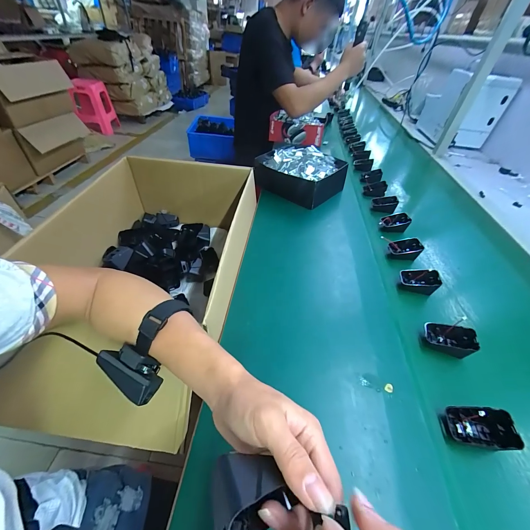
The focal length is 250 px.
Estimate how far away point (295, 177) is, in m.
0.727
